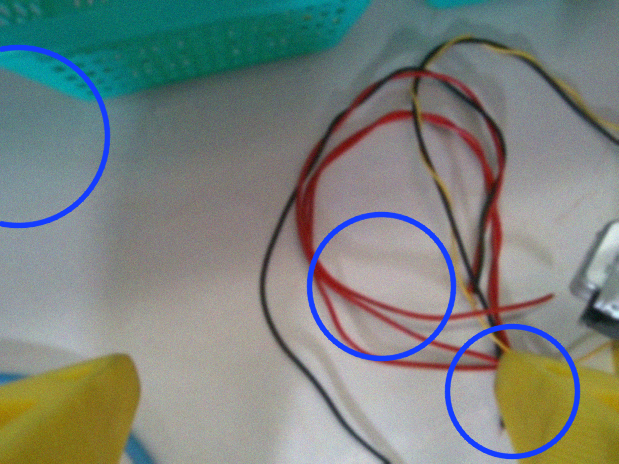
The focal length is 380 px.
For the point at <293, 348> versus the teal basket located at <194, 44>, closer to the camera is the teal basket located at <194, 44>.
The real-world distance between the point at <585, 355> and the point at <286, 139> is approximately 25.4 cm.
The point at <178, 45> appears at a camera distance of 20.4 cm.
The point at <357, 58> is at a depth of 28.3 cm.
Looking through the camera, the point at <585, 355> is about 25.7 cm away.
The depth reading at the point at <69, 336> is 23.3 cm.
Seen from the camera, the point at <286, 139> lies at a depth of 26.7 cm.
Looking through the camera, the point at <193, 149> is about 26.0 cm away.
